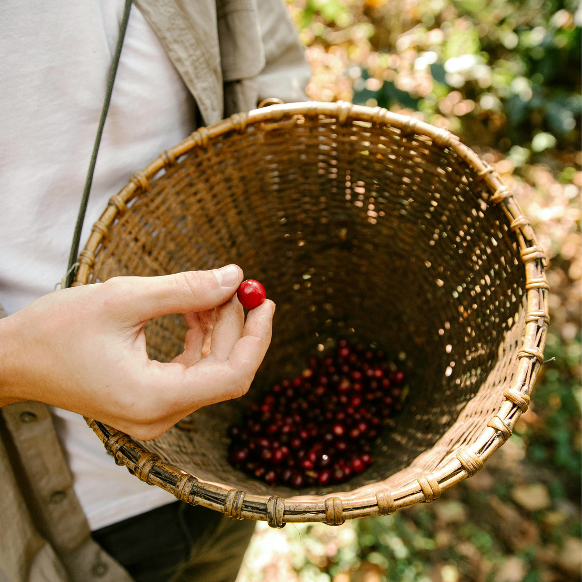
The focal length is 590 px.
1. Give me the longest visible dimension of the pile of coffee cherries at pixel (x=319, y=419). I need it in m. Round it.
0.15 m
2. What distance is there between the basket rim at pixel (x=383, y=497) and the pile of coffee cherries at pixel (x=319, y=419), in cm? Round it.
20 cm
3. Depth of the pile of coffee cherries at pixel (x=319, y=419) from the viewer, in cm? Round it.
50 cm
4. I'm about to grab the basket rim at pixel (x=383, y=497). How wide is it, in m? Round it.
0.25 m
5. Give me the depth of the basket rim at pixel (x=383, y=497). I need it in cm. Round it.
30 cm
